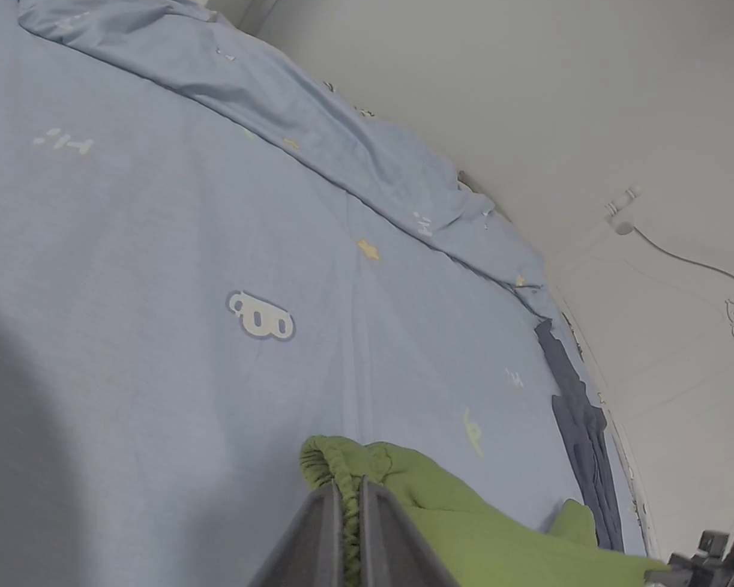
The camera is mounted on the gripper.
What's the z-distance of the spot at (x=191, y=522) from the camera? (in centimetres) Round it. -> approx. 11 cm
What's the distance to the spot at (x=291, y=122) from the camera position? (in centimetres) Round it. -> approx. 41 cm
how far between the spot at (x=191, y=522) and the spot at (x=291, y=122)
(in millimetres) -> approx. 461 mm
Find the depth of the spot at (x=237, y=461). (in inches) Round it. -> approx. 6 in
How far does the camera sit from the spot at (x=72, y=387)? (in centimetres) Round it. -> approx. 11 cm
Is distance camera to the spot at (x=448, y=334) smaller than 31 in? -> yes
